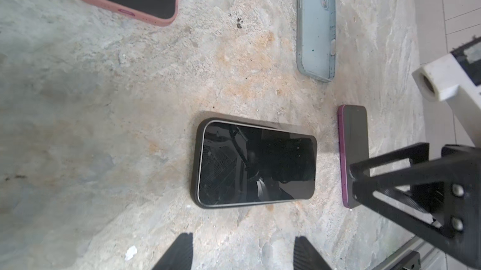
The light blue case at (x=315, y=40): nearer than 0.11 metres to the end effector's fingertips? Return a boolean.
False

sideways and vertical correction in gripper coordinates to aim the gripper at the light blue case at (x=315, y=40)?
The in-plane displacement from the gripper axis to the light blue case at (x=315, y=40) amounts to 0.107 metres to the right and 0.053 metres up.

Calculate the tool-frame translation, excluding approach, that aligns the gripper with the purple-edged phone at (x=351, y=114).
The sideways and vertical offset from the gripper's axis to the purple-edged phone at (x=351, y=114) is 0.172 metres to the right and 0.048 metres down.

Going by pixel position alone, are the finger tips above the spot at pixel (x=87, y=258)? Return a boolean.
True.

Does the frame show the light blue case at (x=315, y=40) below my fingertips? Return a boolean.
False.

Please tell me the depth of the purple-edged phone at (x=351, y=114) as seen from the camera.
The purple-edged phone at (x=351, y=114) sits about 0.328 metres away.

